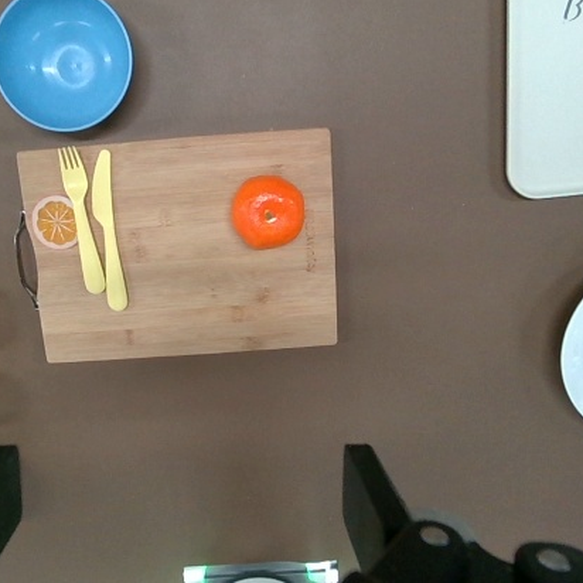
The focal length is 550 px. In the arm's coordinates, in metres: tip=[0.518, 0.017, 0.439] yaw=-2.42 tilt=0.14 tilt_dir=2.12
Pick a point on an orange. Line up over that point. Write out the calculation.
Orange: at (268, 204)
Going straight down, the gripper lands at: (218, 214)
Gap right in the image ≈ 0.049 m
Gap up in the image ≈ 0.018 m
Image right, in the arm's axes = (cos(yaw), sin(yaw)) = (cos(-2.42), sin(-2.42)) = (-0.751, -0.661)
Image up, in the arm's axes = (-sin(yaw), cos(yaw)) = (0.661, -0.751)
Move = gap right × image right + gap up × image up = 0.049 × (-0.751, -0.661) + 0.018 × (0.661, -0.751) = (-0.025, -0.046) m
Target = tip + move = (0.518, 0.017) + (-0.025, -0.046) = (0.493, -0.029) m
Distance to move = √((-0.025)² + (-0.046)²) = 0.052 m
Lined up to begin with (within 0.02 m)? 0.052 ≥ 0.02, so no
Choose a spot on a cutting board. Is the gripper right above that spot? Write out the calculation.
Cutting board: at (208, 293)
Going straight down, the gripper lands at: (218, 214)
Gap right in the image ≈ -0.013 m
Gap up in the image ≈ -0.087 m
Image right, in the arm's axes = (cos(yaw), sin(yaw)) = (cos(-2.42), sin(-2.42)) = (-0.751, -0.661)
Image up, in the arm's axes = (-sin(yaw), cos(yaw)) = (0.661, -0.751)
Move = gap right × image right + gap up × image up = -0.013 × (-0.751, -0.661) + (-0.087) × (0.661, -0.751) = (-0.048, 0.074) m
Target = tip + move = (0.518, 0.017) + (-0.048, 0.074) = (0.470, 0.091) m
Distance to move = √((-0.048)² + 0.074²) = 0.088 m
Lined up (within 0.02 m)? 0.088 ≥ 0.02, so no
